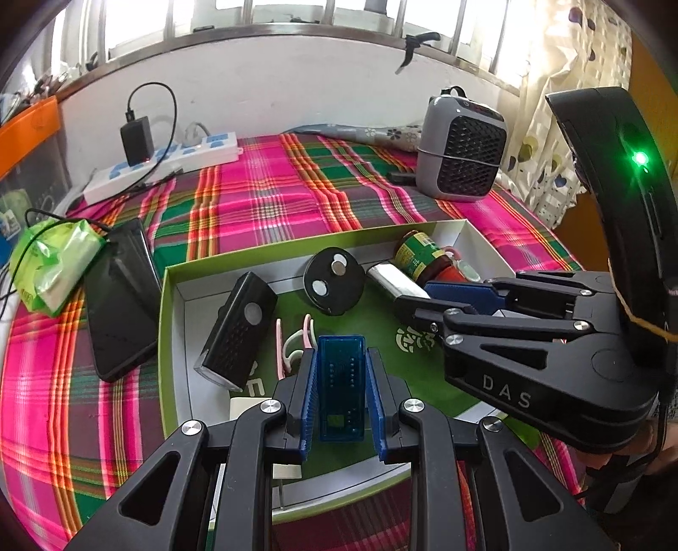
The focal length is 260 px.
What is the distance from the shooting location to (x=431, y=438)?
6.1cm

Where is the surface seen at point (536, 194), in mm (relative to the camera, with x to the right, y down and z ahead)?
(524, -248, 512)

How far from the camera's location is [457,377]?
0.09m

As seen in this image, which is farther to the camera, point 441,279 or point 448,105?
point 448,105

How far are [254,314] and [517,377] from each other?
0.416 ft

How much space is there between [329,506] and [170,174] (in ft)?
1.25

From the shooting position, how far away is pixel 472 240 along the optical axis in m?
0.20

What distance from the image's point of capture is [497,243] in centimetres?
24.7

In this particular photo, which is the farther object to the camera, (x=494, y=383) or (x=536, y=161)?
(x=536, y=161)

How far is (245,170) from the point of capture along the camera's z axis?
0.955ft

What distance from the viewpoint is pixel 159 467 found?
46 millimetres

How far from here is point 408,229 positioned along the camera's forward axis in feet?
0.62

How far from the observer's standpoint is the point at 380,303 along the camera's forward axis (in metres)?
0.18

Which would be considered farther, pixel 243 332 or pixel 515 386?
pixel 243 332

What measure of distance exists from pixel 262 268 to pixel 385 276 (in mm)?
82

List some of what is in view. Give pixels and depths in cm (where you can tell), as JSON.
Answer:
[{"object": "black phone", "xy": [118, 297], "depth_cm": 14.5}, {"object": "shallow green-rimmed box", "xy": [170, 271], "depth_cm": 13.7}, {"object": "grey fan heater", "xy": [462, 147], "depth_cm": 23.3}, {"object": "silver bar", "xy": [395, 279], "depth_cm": 17.1}, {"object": "small translucent blue case", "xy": [341, 382], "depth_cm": 11.3}, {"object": "green tissue pack", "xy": [55, 262]}]

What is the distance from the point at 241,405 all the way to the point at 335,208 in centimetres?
19.7

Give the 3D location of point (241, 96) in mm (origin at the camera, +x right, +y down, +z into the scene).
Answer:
(-163, -325, 332)
